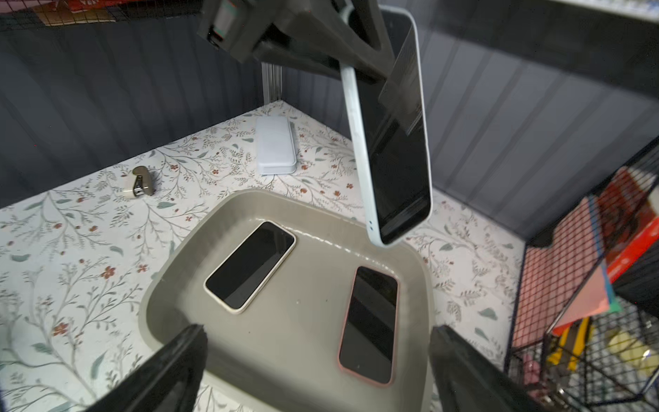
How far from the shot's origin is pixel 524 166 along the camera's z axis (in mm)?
457

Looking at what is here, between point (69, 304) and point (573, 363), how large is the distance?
715 mm

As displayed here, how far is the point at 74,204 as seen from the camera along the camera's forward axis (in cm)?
41.8

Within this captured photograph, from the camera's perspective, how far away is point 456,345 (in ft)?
0.282

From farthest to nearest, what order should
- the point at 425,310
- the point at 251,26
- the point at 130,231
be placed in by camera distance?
the point at 130,231 → the point at 425,310 → the point at 251,26

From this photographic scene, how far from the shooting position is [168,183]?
0.484 metres

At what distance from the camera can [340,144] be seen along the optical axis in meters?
0.660

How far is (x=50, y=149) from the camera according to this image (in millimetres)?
429

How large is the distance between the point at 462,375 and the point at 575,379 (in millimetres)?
442

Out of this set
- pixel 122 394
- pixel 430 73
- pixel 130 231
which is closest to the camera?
pixel 122 394

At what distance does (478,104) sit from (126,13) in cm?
60.2

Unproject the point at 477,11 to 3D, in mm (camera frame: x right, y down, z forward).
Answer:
(254, -312, 410)

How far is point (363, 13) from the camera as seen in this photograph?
0.129 m

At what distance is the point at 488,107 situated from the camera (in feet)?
1.494

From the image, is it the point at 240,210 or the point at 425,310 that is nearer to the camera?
the point at 425,310

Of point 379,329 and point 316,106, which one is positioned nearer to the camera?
point 379,329

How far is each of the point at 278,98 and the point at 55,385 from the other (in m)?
0.775

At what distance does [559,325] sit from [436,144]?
0.364 metres

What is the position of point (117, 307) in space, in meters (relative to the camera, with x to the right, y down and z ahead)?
(-0.301, 0.135, 0.324)

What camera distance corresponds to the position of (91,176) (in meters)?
0.466

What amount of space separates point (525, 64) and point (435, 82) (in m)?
0.143

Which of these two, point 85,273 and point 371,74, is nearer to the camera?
point 371,74

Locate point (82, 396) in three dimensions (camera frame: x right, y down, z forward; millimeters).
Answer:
(-284, 204, 262)
